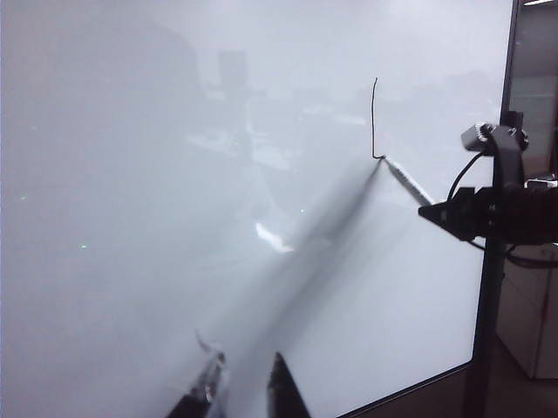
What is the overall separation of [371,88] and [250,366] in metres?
0.409

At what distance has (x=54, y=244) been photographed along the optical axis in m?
0.393

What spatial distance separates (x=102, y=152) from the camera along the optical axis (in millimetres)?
390

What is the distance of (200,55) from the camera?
0.407 metres

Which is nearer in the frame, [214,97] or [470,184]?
[214,97]

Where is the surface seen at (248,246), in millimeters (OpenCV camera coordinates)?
(-48, 45, 497)

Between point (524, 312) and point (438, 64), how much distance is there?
143.1 centimetres

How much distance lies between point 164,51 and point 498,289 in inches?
27.13

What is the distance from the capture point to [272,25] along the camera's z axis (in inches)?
17.16

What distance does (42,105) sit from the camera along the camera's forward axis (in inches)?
14.00

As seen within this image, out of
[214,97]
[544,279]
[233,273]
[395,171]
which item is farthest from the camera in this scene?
[544,279]

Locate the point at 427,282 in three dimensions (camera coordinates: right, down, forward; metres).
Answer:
(0.238, 0.123, 0.670)

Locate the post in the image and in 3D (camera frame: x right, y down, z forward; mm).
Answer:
(496, 261), at (380, 94, 720)

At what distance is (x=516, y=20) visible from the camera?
606 millimetres

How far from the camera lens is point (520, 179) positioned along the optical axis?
16.58 inches

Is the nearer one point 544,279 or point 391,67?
point 391,67

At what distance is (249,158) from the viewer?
46.5cm

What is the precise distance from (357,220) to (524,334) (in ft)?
4.773
